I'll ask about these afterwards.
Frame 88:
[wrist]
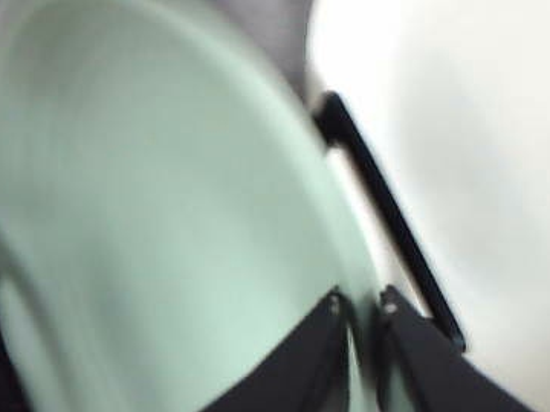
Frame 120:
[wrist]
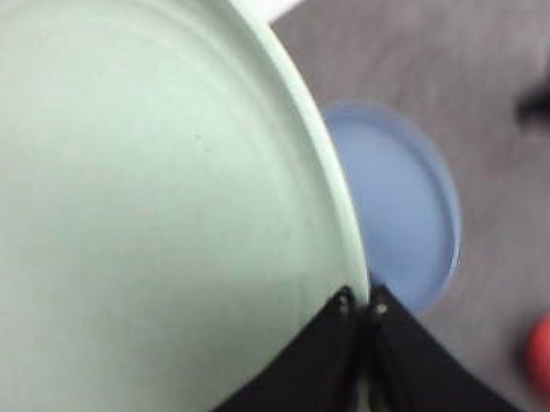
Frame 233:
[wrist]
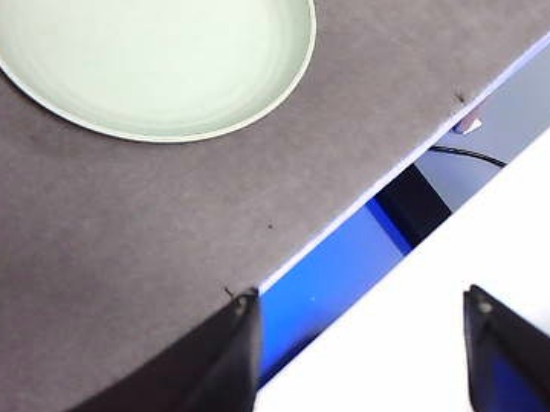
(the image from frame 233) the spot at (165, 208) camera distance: 0.411m
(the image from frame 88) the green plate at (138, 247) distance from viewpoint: 0.227m
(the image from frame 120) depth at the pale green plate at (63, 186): 0.191m
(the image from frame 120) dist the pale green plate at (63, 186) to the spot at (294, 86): 0.079m
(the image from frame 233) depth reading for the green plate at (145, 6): 0.452m
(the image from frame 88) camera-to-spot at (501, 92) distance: 0.245m
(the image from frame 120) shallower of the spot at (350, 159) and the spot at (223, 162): The spot at (223, 162)
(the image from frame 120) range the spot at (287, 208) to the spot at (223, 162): 0.019m
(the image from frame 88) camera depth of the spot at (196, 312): 0.214m
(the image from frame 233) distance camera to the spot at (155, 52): 0.442m
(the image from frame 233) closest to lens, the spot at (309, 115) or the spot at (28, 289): The spot at (28, 289)
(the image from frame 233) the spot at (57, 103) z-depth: 0.411m
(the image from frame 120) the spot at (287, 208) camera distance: 0.163m
